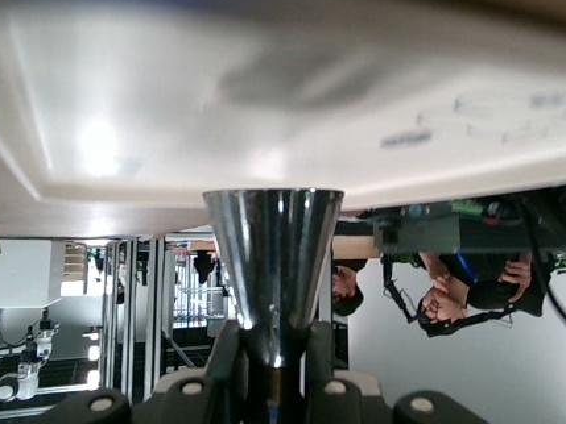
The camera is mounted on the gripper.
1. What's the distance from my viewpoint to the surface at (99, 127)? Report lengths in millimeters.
Approximately 175 mm
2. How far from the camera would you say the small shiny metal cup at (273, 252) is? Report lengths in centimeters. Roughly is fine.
Approximately 14 cm
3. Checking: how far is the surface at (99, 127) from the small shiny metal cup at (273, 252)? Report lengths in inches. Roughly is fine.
Approximately 3 in
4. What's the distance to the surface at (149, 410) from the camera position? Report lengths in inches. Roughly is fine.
Approximately 5 in
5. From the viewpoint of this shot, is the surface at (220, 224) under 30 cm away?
Yes
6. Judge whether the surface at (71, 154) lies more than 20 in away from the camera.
No
